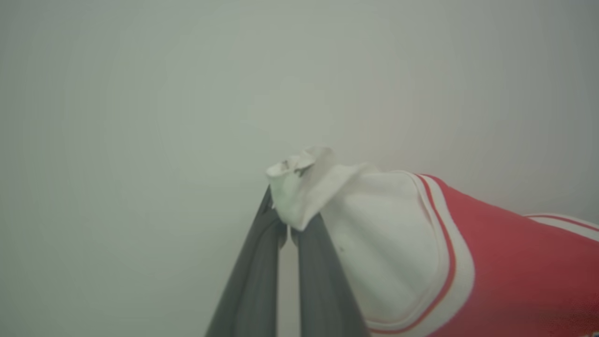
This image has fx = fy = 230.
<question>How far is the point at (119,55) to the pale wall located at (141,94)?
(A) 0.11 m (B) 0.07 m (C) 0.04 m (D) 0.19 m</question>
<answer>C</answer>
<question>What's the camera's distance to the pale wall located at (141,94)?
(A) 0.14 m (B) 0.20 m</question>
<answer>B</answer>
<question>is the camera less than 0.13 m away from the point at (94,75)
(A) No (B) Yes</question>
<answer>A</answer>
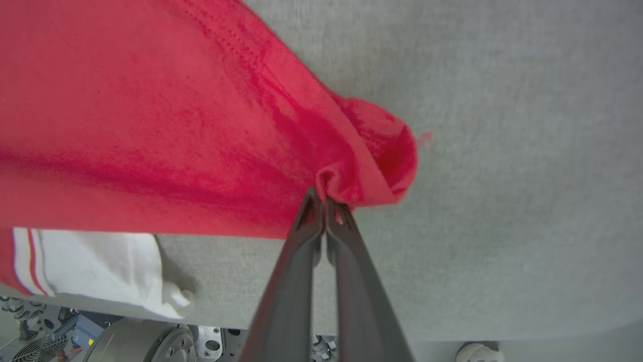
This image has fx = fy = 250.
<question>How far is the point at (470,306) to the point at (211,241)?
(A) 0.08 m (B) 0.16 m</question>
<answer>B</answer>
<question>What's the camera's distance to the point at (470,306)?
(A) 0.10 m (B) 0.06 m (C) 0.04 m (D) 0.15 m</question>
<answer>D</answer>
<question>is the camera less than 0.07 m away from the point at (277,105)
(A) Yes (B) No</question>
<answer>B</answer>
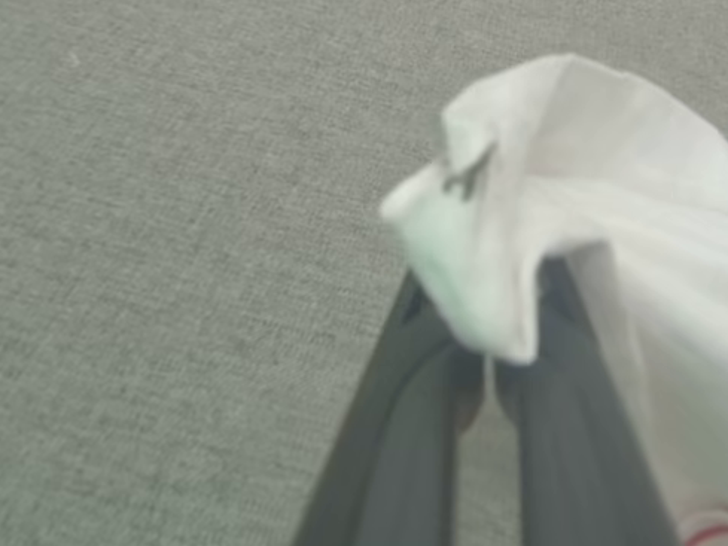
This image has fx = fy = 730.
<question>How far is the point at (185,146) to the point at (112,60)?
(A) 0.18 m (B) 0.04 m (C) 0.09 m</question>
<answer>B</answer>
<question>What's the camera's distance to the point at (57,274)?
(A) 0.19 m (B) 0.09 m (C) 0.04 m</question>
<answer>A</answer>
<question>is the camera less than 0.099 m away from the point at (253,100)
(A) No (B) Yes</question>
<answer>A</answer>
